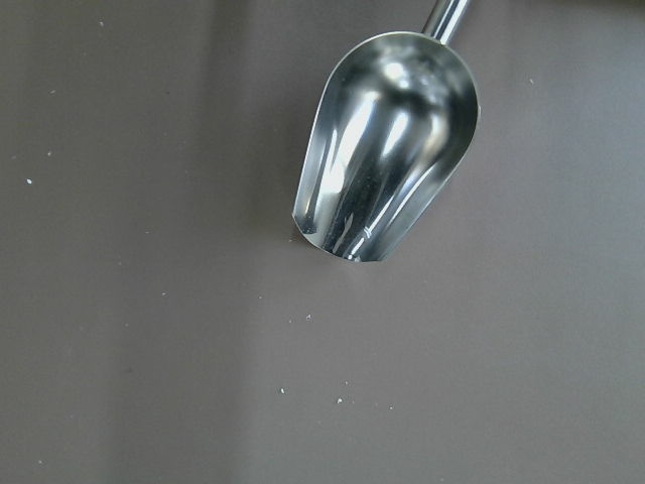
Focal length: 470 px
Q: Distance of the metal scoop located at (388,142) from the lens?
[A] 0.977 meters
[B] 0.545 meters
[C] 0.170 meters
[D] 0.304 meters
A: D
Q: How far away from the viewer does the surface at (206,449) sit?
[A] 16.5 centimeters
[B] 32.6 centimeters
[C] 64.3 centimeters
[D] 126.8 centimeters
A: B
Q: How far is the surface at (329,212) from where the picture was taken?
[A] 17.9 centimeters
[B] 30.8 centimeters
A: B
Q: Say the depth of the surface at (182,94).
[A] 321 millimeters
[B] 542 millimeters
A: A
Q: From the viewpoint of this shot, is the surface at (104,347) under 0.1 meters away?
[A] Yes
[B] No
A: B
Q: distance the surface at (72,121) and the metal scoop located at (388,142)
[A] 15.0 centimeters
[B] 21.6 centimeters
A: B
